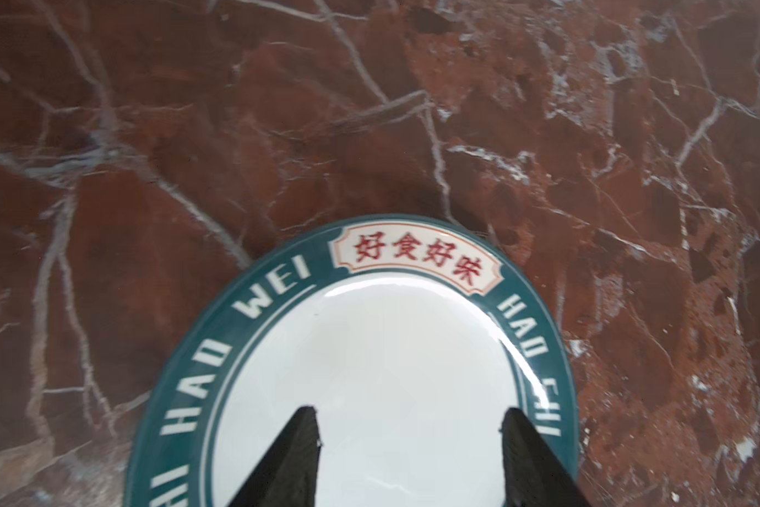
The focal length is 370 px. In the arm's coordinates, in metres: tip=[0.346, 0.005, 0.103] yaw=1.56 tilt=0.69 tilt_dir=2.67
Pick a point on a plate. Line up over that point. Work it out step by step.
Plate: pixel (386, 323)
Going straight down, the gripper lands at: (347, 361)
Gap right in the image ≈ 0.020 m
Gap up in the image ≈ 0.015 m
Image right, in the arm's axes = (cos(yaw), sin(yaw)) = (cos(1.56), sin(1.56)) = (0.011, 1.000)
Image up, in the arm's axes = (-sin(yaw), cos(yaw)) = (-1.000, 0.011)
Move = gap right × image right + gap up × image up = 0.020 × (0.011, 1.000) + 0.015 × (-1.000, 0.011) = (-0.015, 0.020) m
Goal = tip + move = (0.346, 0.005) + (-0.015, 0.020) = (0.331, 0.025) m
Distance to move = √((-0.015)² + 0.020²) = 0.025 m
Already lined up (within 0.02 m)? 0.025 ≥ 0.02, so no
